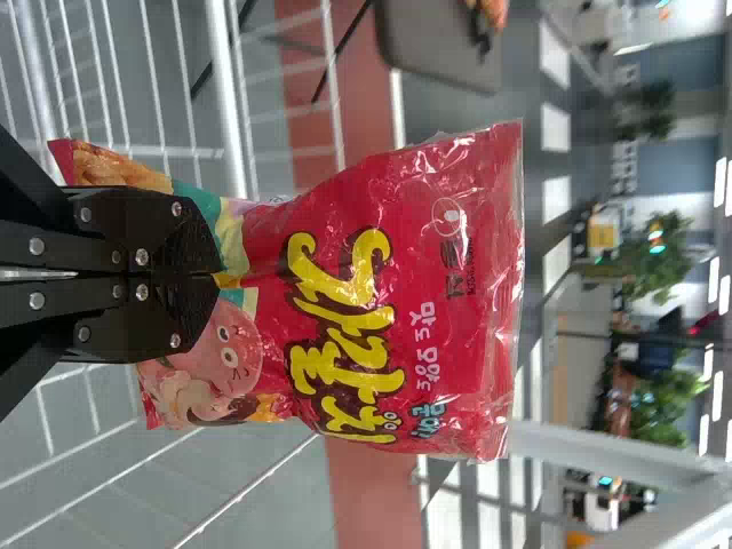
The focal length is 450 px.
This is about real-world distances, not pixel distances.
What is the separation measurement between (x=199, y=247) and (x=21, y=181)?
5.6 centimetres

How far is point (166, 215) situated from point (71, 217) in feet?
0.09

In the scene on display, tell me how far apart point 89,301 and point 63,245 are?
15mm

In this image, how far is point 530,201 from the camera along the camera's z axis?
4676 mm

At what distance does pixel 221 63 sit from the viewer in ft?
1.05

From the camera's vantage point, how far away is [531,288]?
15.756 feet

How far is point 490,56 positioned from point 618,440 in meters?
1.34

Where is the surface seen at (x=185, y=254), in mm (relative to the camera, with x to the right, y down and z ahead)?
(-59, -6, 144)

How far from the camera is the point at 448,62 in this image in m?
1.10

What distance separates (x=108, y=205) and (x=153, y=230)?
1.6 cm

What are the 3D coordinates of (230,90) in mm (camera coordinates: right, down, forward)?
(-103, -133, 328)

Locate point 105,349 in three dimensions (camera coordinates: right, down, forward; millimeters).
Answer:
(-70, 21, 118)

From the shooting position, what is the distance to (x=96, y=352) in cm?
11.6

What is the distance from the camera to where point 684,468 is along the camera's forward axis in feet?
0.70

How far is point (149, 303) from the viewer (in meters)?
0.13

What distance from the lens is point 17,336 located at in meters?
0.10

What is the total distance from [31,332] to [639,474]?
259 millimetres

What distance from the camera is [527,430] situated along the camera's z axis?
254 mm

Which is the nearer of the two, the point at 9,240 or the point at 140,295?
the point at 9,240
